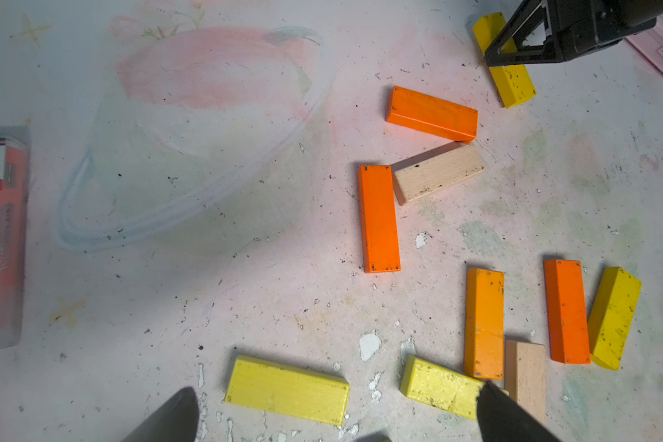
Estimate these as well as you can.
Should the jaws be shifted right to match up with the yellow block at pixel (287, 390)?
no

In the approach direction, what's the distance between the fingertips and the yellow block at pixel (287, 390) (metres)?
Around 0.076 m forward.

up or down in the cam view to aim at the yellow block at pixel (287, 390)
Direction: down.

